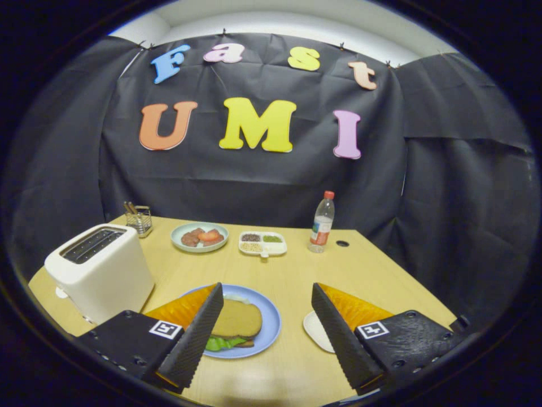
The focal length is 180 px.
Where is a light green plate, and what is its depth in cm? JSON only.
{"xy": [178, 237], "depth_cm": 57.9}
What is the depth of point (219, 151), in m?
0.821
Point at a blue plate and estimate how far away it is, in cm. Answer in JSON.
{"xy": [269, 317], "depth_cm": 28.7}
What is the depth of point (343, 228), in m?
1.004
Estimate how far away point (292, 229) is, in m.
0.806
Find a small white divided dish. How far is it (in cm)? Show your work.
Pixel: (281, 246)
Endpoints: (238, 243), (286, 245)
Size in pixels = √((286 - 238)² + (245 - 243)²) = 48 px
Real size ≈ 16.3 cm
Depth = focal length × real size / size in pixels = 180 × 16.3 / 48 = 61.1 cm
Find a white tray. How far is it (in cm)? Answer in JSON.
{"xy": [315, 330], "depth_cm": 26.2}
